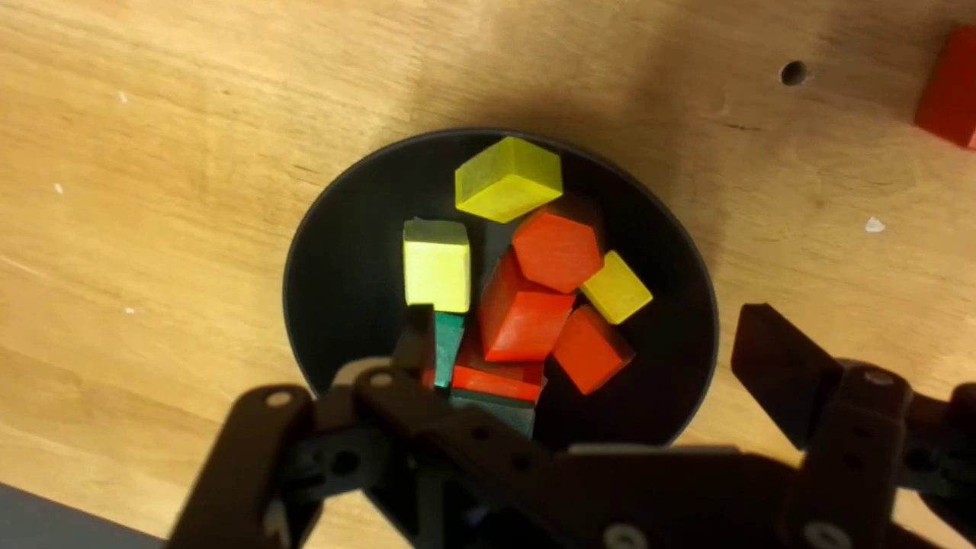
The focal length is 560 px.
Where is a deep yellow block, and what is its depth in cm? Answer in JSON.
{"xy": [509, 180], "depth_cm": 21.2}
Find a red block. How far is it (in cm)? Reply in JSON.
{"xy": [523, 309], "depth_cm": 24.1}
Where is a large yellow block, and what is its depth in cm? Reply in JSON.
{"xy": [435, 239], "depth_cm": 24.5}
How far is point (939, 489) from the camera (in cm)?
11.5
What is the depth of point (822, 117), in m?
0.223
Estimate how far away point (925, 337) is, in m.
0.259
